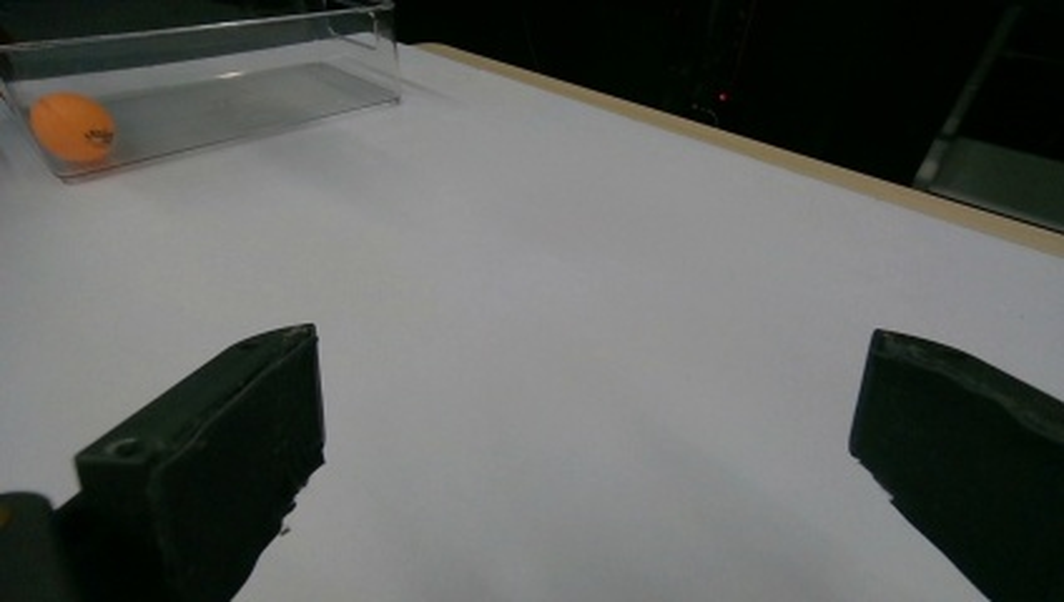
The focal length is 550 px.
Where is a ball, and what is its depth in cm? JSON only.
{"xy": [74, 124], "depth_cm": 32.9}
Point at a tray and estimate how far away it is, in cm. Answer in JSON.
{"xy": [252, 76], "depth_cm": 38.2}
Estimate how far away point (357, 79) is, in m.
0.446
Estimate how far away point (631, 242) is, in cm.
31.0
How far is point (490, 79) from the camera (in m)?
0.551
